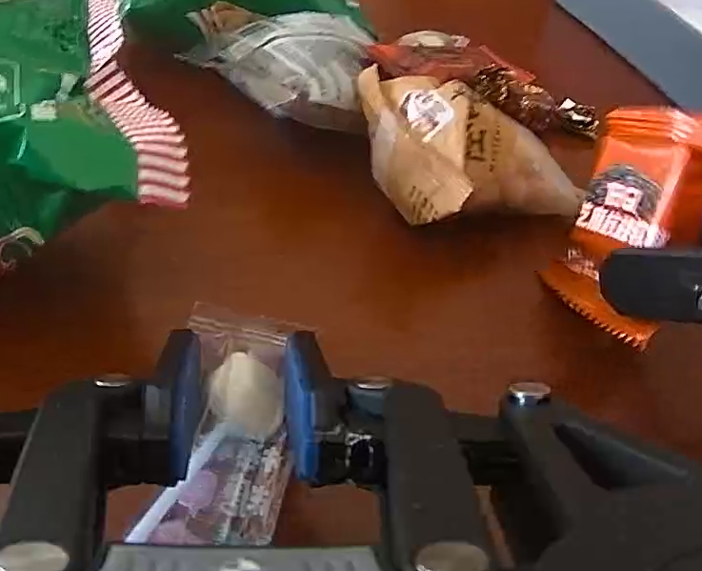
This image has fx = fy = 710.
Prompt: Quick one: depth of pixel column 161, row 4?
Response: 9.8 in.

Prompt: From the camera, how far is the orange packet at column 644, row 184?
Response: 7.5 in.

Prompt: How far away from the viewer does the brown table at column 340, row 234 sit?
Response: 9.2 in.

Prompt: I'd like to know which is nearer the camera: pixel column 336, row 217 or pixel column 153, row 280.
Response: Pixel column 153, row 280.

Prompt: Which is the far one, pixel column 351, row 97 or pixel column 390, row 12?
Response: Pixel column 390, row 12.

